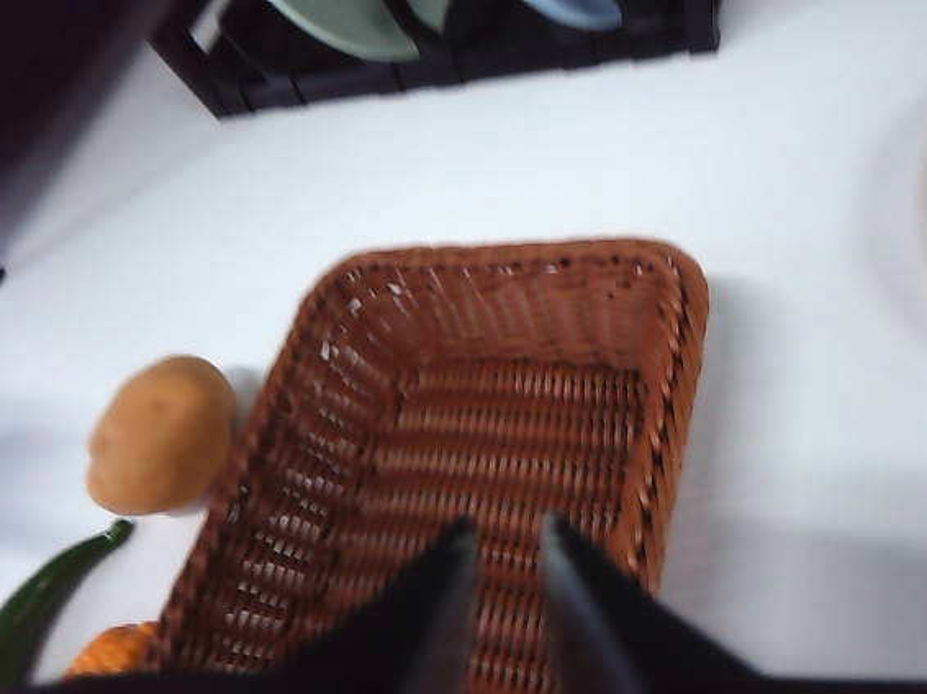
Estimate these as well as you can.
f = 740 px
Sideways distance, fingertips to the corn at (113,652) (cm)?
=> Left by 17.5 centimetres.
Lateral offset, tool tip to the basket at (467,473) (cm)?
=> Left by 2.1 centimetres.
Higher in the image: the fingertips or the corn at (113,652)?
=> The fingertips.
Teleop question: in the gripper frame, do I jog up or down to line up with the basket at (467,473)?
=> Down.
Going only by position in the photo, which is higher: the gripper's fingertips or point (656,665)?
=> The gripper's fingertips.
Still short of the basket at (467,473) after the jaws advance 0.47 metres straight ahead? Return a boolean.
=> False
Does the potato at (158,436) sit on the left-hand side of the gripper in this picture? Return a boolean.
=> True
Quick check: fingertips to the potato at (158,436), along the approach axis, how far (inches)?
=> 8.7 inches.
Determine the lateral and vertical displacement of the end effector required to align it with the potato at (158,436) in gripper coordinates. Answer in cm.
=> Left by 17.0 centimetres, then down by 7.7 centimetres.
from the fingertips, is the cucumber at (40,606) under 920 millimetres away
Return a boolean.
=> True
